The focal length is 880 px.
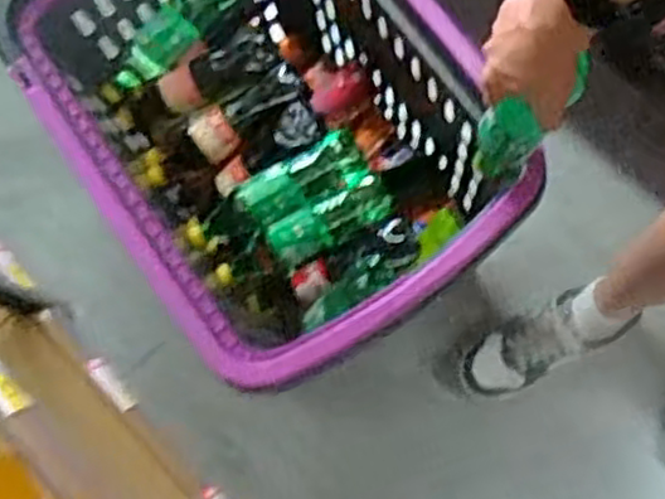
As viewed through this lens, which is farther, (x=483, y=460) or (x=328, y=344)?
(x=483, y=460)

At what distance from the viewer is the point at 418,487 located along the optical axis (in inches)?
52.17

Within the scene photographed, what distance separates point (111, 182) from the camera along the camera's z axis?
0.966 meters

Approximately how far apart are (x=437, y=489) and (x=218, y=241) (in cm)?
50.8

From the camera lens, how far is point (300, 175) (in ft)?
3.669

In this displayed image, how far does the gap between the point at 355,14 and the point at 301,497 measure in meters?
0.688

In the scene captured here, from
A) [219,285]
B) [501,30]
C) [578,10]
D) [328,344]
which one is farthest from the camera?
[219,285]

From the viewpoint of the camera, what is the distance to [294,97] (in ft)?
3.769

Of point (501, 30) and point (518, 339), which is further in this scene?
point (518, 339)

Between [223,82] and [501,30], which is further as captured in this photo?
[223,82]

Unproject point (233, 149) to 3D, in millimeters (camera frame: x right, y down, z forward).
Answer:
(-128, -132, 1171)

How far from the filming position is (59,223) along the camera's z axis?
147.6 centimetres

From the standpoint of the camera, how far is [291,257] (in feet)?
3.686

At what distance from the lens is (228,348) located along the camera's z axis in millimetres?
920

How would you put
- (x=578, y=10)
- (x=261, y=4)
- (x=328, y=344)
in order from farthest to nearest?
(x=261, y=4)
(x=328, y=344)
(x=578, y=10)

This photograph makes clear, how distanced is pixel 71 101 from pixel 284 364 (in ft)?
1.325

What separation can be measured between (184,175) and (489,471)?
2.070 ft

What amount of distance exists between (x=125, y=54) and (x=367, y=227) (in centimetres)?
39.3

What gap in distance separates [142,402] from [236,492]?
0.622 feet

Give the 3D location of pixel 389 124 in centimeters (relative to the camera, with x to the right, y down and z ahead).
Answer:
(8.7, -18.8, 131.1)

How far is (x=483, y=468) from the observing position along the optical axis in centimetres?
133.3

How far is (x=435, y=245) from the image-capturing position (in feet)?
3.933

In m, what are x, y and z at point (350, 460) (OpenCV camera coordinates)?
(0.029, 0.315, 1.329)
